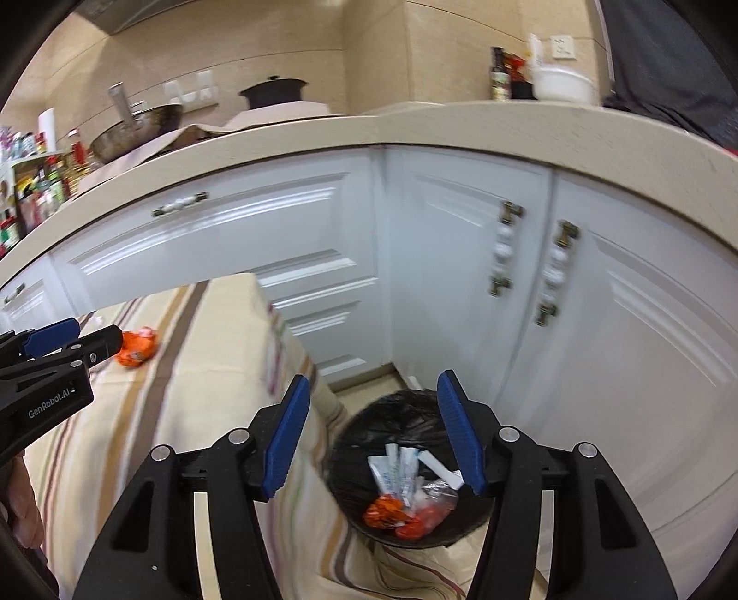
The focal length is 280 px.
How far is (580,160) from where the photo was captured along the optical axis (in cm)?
16.2

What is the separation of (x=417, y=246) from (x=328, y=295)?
247mm

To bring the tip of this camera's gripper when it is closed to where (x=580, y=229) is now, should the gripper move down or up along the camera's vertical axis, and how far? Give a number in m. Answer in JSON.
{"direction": "up", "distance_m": 0.114}

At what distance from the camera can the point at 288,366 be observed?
324 mm

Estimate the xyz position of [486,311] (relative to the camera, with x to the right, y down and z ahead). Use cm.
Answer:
(16.4, 0.2, 38.7)

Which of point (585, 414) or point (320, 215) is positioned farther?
point (320, 215)

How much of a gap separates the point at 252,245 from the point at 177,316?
0.851 ft

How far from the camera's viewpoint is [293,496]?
20.3 cm

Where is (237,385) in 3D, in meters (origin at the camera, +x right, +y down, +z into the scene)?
(-0.114, 0.064, 0.215)

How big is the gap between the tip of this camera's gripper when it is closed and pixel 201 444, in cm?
14.5

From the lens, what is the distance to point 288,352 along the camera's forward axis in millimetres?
433

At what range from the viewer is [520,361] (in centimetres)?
34.2

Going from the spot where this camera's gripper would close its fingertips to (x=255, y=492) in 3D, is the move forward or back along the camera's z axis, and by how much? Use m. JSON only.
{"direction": "back", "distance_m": 0.071}

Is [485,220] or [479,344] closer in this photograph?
[485,220]

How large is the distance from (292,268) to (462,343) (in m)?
0.38

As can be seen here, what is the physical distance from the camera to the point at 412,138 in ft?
1.27

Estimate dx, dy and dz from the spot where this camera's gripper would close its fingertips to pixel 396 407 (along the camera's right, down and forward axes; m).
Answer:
(0.040, 0.133, 0.341)

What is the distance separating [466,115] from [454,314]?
31.7 cm

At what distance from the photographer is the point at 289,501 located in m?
0.20

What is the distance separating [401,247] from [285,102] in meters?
0.51

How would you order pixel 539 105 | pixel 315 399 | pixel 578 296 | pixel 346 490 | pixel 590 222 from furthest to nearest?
1. pixel 315 399
2. pixel 346 490
3. pixel 578 296
4. pixel 590 222
5. pixel 539 105

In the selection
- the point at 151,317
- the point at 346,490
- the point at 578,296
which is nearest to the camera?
the point at 578,296

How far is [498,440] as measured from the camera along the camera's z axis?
7.1cm

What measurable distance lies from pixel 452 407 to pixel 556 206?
0.25m

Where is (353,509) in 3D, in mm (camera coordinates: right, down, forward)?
(-29, 295, 342)

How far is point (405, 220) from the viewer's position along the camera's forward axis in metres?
0.54

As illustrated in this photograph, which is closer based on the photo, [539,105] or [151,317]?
[539,105]
